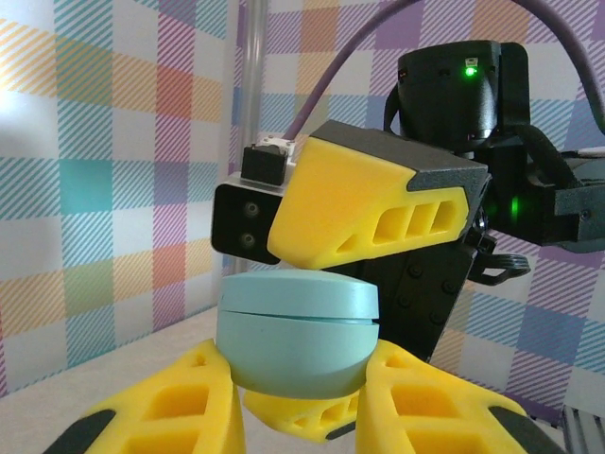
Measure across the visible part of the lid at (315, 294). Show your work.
Real size ≈ 3.5 cm
Endpoints: (221, 288), (377, 298)
Apparent size = √((377 − 221)² + (298 − 288)²) = 156 px
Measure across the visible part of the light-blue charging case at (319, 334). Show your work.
Real size ≈ 3.4 cm
Endpoints: (218, 329), (377, 338)
Apparent size = √((377 − 218)² + (338 − 329)²) = 159 px
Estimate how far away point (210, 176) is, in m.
0.85
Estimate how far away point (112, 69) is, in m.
0.61
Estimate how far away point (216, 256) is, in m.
0.92
